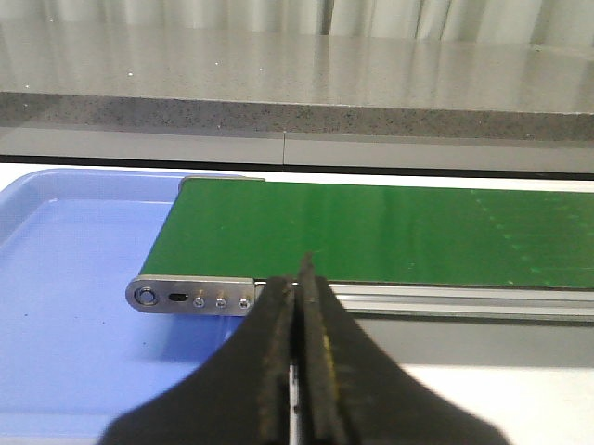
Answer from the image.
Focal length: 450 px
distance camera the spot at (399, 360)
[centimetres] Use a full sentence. The depth of the spot at (399, 360) is 34.0 centimetres.
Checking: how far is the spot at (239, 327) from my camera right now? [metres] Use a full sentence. Along the camera's viewing axis, the spot at (239, 327) is 0.089 metres out.
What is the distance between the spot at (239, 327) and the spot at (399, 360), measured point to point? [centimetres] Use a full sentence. The segment joining the spot at (239, 327) and the spot at (399, 360) has a length of 28.2 centimetres.
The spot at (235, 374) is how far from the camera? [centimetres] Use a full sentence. The spot at (235, 374) appears at a camera distance of 7.1 centimetres.
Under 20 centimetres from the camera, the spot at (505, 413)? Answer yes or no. No.
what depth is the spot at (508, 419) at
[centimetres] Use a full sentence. From the viewpoint of this photo, the spot at (508, 419) is 29.8 centimetres away.
